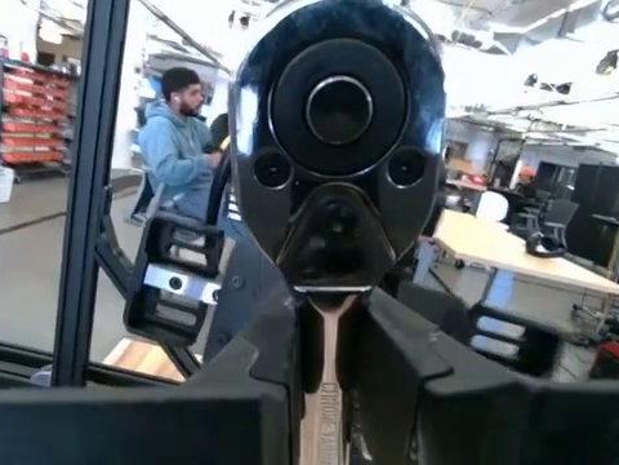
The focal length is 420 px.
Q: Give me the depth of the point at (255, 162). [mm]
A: 82 millimetres
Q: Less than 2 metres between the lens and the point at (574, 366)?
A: no
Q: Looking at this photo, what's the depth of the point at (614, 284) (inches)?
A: 79.3 inches
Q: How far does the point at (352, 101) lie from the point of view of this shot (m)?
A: 0.079 metres
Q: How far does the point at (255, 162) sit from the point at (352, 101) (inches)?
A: 0.9 inches
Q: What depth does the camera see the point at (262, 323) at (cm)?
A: 7.8 centimetres
